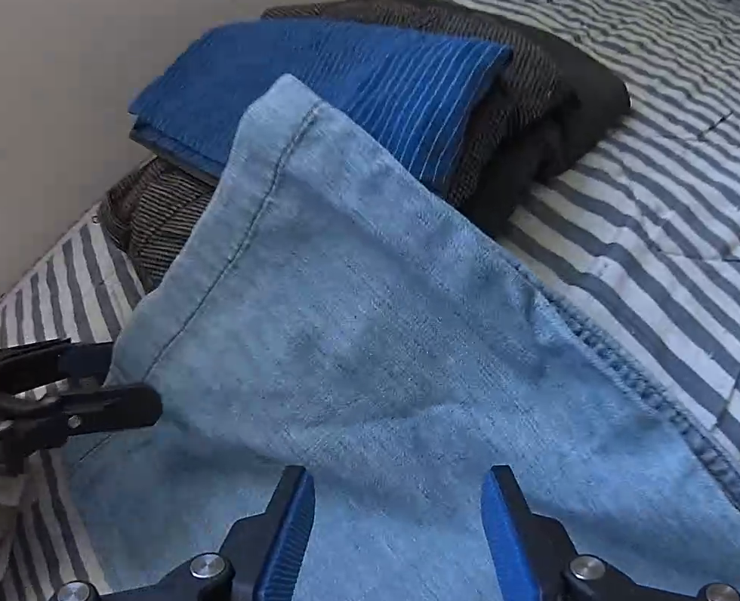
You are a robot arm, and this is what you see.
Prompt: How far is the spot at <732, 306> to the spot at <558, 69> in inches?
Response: around 5.8 in

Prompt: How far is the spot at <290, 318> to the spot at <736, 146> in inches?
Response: around 11.9 in

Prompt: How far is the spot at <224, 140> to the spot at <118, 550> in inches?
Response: around 7.9 in

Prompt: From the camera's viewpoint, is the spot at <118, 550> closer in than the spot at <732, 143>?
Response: yes

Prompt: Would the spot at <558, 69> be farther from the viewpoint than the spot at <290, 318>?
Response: yes

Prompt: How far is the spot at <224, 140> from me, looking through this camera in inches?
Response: around 8.0 in

